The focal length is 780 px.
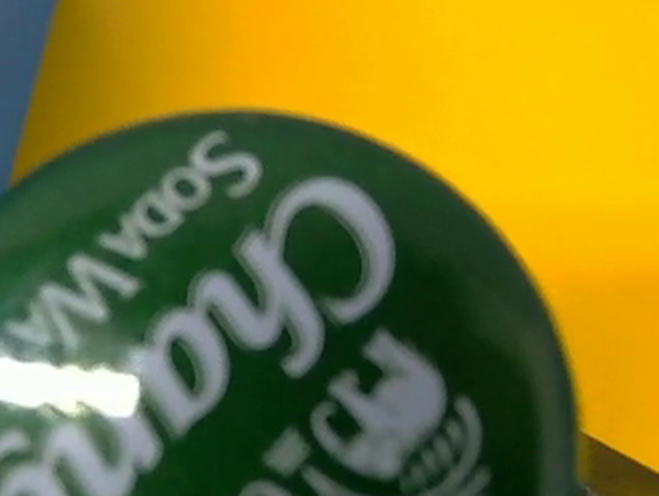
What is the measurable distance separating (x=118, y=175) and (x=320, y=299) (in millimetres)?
23

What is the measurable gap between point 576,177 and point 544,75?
4.3cm

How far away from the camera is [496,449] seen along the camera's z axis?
68 mm

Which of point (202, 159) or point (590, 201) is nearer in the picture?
point (202, 159)

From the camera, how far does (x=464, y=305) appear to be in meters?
0.072

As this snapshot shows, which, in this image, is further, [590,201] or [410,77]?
[410,77]

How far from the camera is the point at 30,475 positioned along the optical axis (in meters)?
0.062

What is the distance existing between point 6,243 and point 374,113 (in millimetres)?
217

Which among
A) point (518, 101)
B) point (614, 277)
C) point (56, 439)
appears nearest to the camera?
point (56, 439)

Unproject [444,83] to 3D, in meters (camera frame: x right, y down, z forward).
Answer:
(0.041, -0.059, 0.282)

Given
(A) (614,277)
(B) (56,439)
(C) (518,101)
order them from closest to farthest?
(B) (56,439)
(A) (614,277)
(C) (518,101)

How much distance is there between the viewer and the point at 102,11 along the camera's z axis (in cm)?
30.5

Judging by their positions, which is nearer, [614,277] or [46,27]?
[614,277]

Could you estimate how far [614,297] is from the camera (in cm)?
24.5

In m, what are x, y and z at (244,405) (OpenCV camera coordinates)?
(-0.007, 0.013, 0.062)

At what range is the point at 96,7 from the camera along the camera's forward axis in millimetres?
305

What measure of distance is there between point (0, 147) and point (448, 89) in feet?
0.510

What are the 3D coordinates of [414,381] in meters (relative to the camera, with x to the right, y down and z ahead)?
(0.007, 0.011, 0.066)

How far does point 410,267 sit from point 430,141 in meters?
0.207

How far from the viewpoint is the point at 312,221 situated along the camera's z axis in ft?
0.225

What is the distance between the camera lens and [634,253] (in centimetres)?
25.1

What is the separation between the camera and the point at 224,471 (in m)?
0.061

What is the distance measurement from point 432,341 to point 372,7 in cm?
25.2
